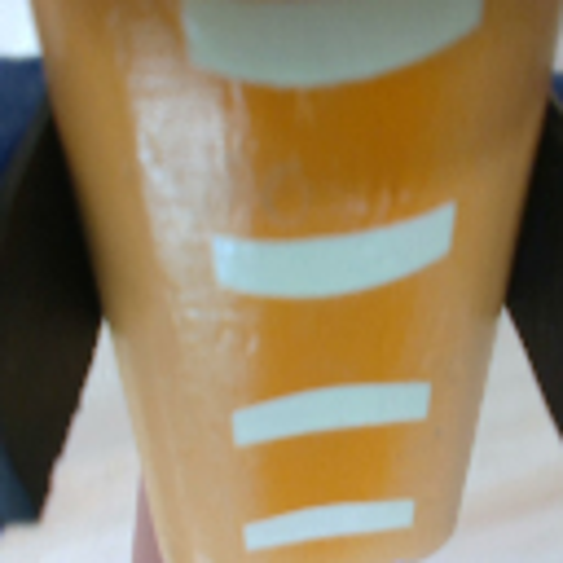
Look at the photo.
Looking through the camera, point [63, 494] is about 28 cm away.
